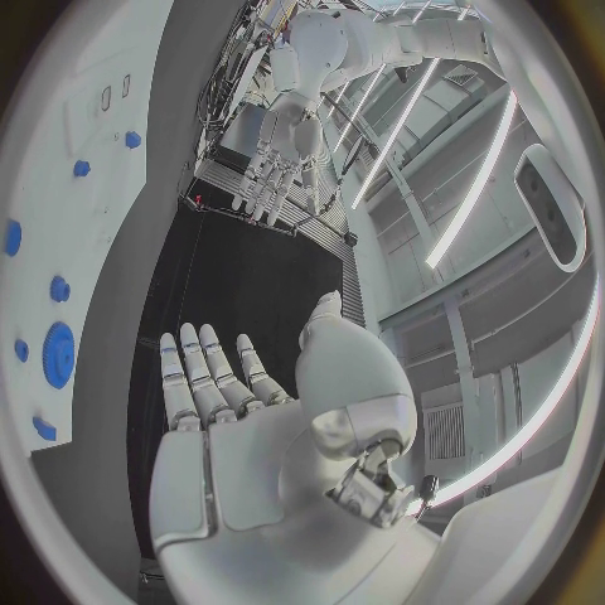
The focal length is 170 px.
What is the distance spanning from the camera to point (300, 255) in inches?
47.89

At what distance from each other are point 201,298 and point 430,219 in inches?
135.75

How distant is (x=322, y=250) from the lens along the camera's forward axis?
136.0cm

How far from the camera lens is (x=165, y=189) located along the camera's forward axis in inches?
14.10

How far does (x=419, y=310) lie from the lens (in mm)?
1699

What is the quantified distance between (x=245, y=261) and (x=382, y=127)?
4.381 meters

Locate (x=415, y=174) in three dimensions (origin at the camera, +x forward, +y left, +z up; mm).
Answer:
(2385, -2217, 1920)

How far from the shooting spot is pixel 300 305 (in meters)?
1.126

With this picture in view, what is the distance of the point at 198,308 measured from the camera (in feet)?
2.539

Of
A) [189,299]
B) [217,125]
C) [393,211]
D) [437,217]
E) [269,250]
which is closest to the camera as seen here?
[217,125]

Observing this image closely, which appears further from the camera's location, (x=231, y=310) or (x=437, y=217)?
(x=437, y=217)

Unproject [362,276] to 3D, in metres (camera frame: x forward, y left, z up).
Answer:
(2.073, -0.836, 0.261)

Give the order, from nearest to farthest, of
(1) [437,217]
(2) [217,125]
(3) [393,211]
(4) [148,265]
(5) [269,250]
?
1. (4) [148,265]
2. (2) [217,125]
3. (5) [269,250]
4. (1) [437,217]
5. (3) [393,211]

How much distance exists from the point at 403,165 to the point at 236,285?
3.625 meters

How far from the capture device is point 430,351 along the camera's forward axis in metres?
1.922

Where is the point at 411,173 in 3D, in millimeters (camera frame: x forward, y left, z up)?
(2434, -2169, 1960)

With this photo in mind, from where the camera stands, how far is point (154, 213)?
1.091 feet

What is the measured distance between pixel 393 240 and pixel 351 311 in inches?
78.97

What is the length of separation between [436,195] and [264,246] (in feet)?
10.264

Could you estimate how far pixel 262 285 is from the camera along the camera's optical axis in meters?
0.998

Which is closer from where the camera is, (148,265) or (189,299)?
(148,265)

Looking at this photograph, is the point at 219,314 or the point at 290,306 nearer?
the point at 219,314

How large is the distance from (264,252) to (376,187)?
10.344ft
